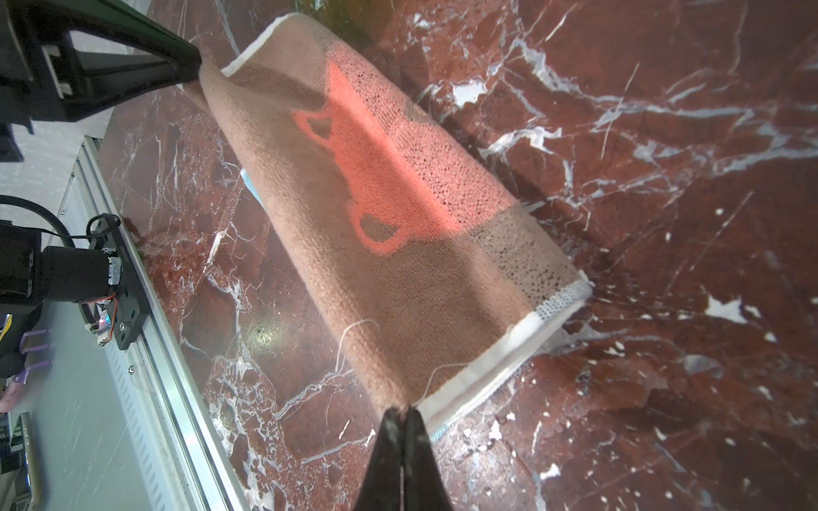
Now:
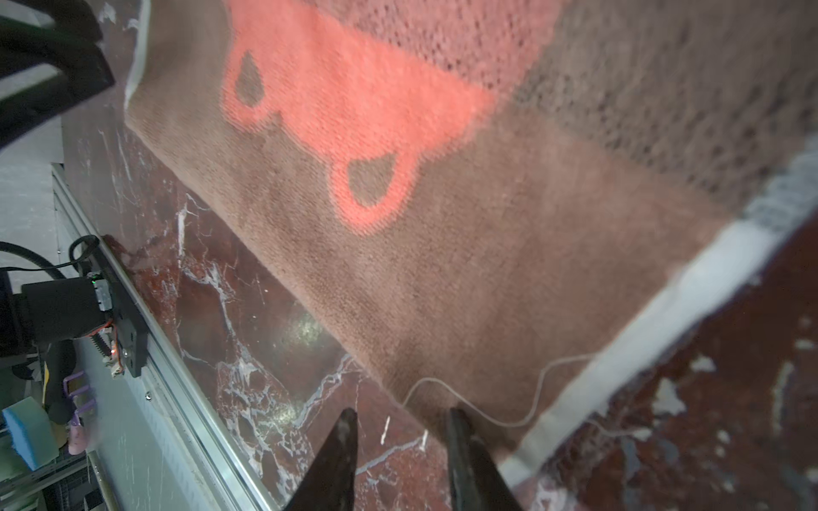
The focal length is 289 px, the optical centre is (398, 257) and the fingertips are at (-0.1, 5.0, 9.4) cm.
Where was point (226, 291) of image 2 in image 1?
[244, 303]
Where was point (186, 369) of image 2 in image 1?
[180, 354]
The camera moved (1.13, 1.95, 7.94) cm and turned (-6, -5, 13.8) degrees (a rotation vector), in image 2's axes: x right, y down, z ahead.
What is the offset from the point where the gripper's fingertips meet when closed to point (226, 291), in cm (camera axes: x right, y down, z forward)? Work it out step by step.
Same point in image 1: (244, 303)
Lens distortion: small
Corrected for the turn = (244, 303) rotated by (6, 5, -13.8) degrees = (288, 302)
Disparity in x = 288 − 226 = 62 px
Pixels from centre = 288 − 398 = -110 px
Depth = (focal length × move right − pixels from centre × move ahead) ÷ disparity = (289 × 1.13 − (-110) × 7.94) ÷ 62 = (326.57 − (-873.4)) ÷ 62 = 1199.97 ÷ 62 = 19.4 cm
Right of the camera ≈ -11.5 cm
Down from the camera ≈ 2.1 cm
From the fingertips = (right, down, depth) − fingertips = (-11.5, 2.1, 19.4) − (-0.1, 5.0, 9.4) = (-11.4, -2.9, 10.0) cm
Between the fingers? no
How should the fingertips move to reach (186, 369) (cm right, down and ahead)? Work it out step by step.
Same point in image 1: (180, 354)
Lens distortion: small
Corrected for the turn = (180, 354) rotated by (6, 5, -13.8) degrees = (246, 359)
Disparity in x = 246 − 186 = 60 px
Pixels from centre = 246 − 398 = -152 px
Depth = (focal length × move right − pixels from centre × move ahead) ÷ disparity = (289 × 1.13 − (-152) × 7.94) ÷ 60 = (326.57 − (-1206.88)) ÷ 60 = 1533.45 ÷ 60 = 25.6 cm
Right of the camera ≈ -18.8 cm
Down from the camera ≈ 9.4 cm
From the fingertips = (right, down, depth) − fingertips = (-18.8, 9.4, 25.6) − (-0.1, 5.0, 9.4) = (-18.7, 4.4, 16.2) cm
Between the fingers? no
